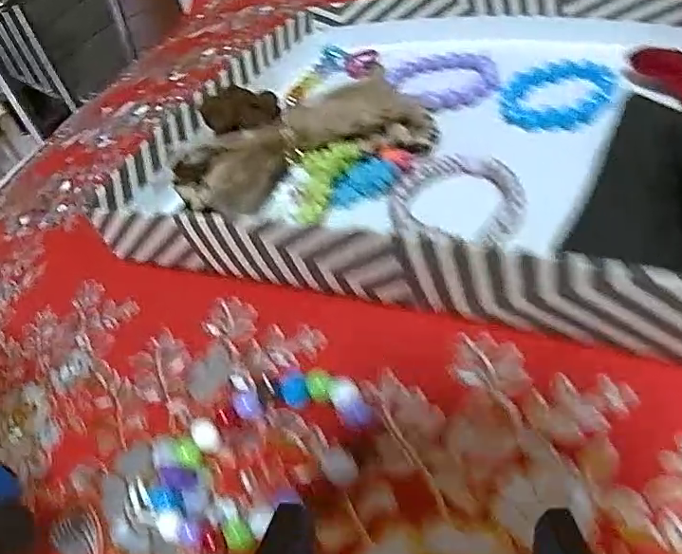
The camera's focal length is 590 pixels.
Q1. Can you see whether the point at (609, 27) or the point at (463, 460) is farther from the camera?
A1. The farther one is the point at (609, 27).

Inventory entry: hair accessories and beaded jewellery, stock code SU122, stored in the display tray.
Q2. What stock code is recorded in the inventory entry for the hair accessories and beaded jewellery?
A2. The recorded stock code is SU122.

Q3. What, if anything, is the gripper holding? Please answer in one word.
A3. Nothing

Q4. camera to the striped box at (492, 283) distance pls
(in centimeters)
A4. 16.6 cm, roughly.

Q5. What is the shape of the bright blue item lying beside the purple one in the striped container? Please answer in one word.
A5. Ring

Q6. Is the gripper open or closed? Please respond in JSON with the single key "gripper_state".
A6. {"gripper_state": "open"}

